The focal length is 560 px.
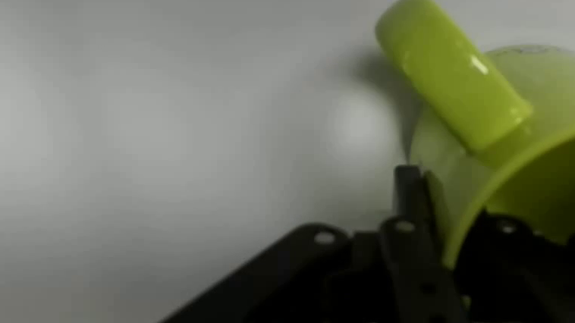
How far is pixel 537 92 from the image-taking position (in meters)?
0.14

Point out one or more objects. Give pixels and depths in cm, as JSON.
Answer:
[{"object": "mug", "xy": [570, 83], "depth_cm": 14.4}]

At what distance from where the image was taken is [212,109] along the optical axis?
0.753ft

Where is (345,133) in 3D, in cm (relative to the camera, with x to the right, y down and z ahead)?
(2.3, -1.1, 22.2)

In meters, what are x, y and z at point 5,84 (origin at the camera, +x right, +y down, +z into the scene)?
(-0.117, -0.033, 0.242)

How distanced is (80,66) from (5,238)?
0.10m

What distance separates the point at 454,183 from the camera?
0.449 ft

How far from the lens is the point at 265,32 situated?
21.3 cm

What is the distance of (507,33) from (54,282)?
23.0cm

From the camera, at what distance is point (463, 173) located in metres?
0.14

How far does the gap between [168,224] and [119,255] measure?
0.03m

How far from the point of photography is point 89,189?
0.25 meters

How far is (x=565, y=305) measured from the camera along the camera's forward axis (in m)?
0.09

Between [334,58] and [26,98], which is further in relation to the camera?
[26,98]

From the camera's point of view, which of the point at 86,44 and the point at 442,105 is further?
the point at 86,44

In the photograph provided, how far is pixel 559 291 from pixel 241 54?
15.4cm

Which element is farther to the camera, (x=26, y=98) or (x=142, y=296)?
(x=142, y=296)

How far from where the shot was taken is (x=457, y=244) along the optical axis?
121mm
